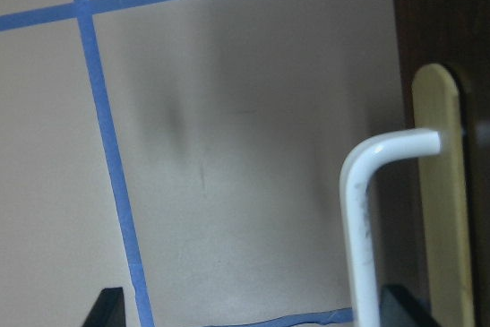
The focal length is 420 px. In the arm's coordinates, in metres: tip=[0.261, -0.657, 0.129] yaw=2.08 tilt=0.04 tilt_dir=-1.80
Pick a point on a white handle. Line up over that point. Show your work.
White handle: at (382, 149)
Where the gripper would land: (241, 211)
Gap right in the picture ≈ 0.044 m
Gap up in the picture ≈ 0.058 m
Picture right, in the arm's axes = (cos(yaw), sin(yaw)) = (cos(2.08), sin(2.08)) = (-0.487, 0.873)
Picture up, in the arm's axes = (-sin(yaw), cos(yaw)) = (-0.873, -0.487)
Move = gap right × picture right + gap up × picture up = 0.044 × (-0.487, 0.873) + 0.058 × (-0.873, -0.487) = (-0.072, 0.010) m
Target = tip + move = (0.261, -0.657) + (-0.072, 0.010) = (0.189, -0.647) m
Length of the move = √((-0.072)² + 0.010²) = 0.073 m
Lined up before moving (within 0.02 m)? 0.073 ≥ 0.02, so no
